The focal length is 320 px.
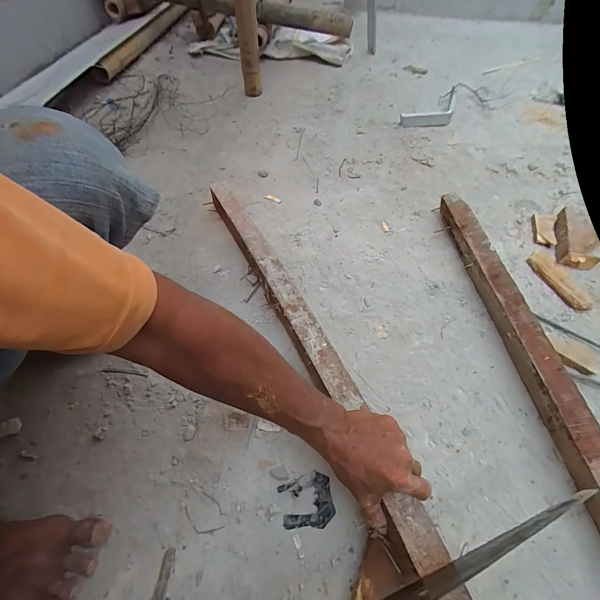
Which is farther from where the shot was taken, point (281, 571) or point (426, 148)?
point (426, 148)

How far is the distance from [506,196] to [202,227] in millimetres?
747

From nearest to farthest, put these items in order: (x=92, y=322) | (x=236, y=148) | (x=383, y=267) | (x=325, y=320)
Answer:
1. (x=92, y=322)
2. (x=325, y=320)
3. (x=383, y=267)
4. (x=236, y=148)

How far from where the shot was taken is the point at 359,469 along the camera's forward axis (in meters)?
0.329

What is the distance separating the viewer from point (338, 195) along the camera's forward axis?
78.2cm

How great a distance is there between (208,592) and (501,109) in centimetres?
145.6

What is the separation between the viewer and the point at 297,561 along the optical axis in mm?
386

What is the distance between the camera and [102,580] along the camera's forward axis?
37.8cm

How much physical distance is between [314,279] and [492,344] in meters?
0.337

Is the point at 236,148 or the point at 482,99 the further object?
the point at 482,99

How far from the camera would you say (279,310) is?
499mm

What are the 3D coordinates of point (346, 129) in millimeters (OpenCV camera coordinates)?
(141, -519, 964)

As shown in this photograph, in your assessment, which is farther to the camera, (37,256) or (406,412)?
(406,412)

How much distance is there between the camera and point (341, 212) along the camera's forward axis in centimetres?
74.1

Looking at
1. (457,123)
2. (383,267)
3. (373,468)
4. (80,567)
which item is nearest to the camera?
(373,468)

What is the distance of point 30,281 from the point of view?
0.549 feet

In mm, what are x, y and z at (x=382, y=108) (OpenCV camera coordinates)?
(284, -660, 1090)

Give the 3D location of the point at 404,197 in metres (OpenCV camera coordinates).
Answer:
(0.260, -0.255, 0.788)

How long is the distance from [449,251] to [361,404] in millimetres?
434

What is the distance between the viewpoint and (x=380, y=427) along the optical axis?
35.5 cm

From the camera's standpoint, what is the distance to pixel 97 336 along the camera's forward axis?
208mm

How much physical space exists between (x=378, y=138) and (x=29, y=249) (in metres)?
0.987

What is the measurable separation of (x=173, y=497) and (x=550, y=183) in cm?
107.7
